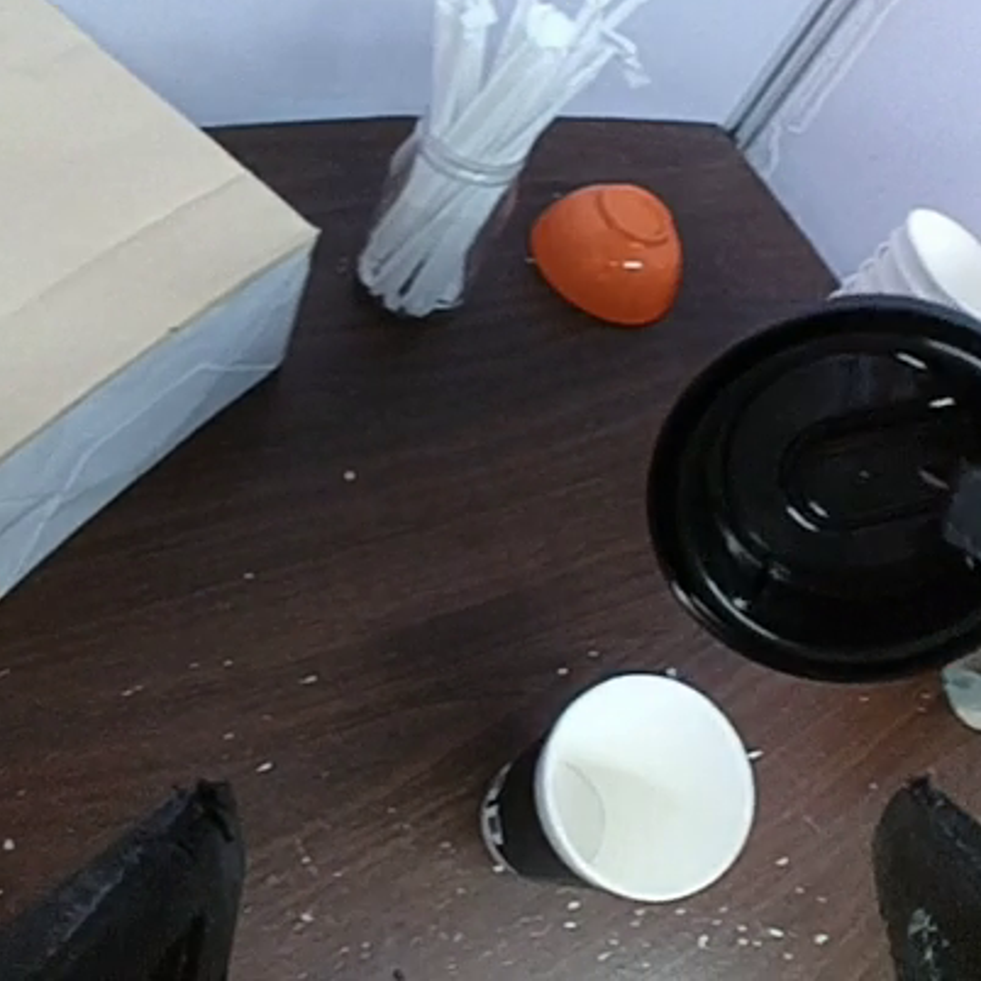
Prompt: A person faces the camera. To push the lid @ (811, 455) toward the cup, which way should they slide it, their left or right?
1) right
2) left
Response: 1

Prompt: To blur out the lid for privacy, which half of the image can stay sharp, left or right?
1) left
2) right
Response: 1

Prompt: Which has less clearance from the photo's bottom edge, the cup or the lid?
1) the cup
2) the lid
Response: 1

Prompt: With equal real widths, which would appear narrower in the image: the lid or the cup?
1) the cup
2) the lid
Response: 1

